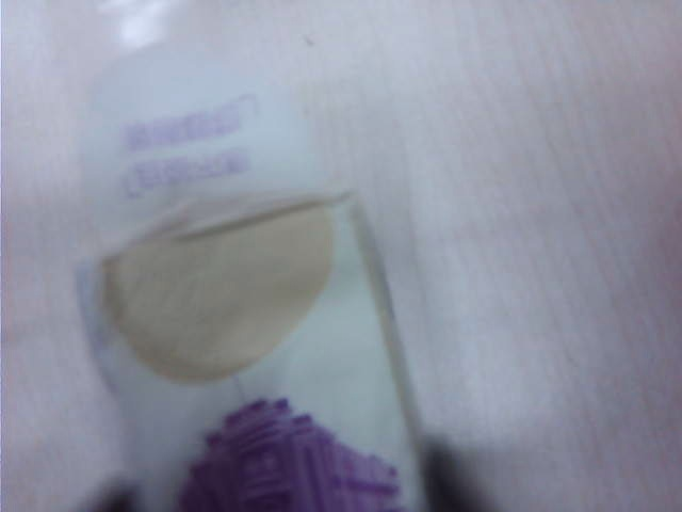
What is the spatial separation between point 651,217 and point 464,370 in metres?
0.054

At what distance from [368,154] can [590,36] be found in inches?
2.34

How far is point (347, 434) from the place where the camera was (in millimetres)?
94

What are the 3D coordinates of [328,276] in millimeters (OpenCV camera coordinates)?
(-4, 5, 99)

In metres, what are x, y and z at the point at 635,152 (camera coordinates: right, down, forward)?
(0.066, -0.023, 0.111)

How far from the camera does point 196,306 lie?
0.096m

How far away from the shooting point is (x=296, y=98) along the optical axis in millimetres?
115

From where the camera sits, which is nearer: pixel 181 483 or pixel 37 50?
pixel 181 483

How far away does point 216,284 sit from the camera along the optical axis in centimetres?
9.6

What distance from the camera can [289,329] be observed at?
9.6 cm

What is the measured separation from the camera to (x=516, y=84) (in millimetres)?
114

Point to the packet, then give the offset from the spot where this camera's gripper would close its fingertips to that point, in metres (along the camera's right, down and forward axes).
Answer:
(265, 352), offset (-0.007, -0.018, -0.001)

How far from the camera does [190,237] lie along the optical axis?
101 mm

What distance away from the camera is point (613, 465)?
0.337 ft

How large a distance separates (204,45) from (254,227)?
0.050 meters

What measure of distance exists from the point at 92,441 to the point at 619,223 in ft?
0.412
